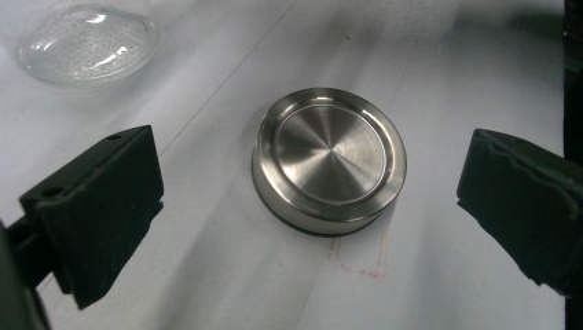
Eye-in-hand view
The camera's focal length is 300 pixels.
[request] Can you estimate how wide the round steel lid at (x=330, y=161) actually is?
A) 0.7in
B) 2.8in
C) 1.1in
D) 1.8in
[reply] B
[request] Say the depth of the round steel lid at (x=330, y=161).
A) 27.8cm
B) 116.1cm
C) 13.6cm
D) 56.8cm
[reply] C
